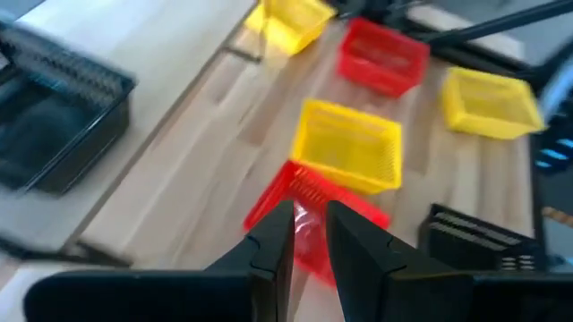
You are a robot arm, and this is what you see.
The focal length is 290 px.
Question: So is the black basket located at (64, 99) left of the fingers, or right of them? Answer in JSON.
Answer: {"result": "left"}

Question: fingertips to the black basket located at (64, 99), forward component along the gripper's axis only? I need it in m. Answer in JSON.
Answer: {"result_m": 0.174}

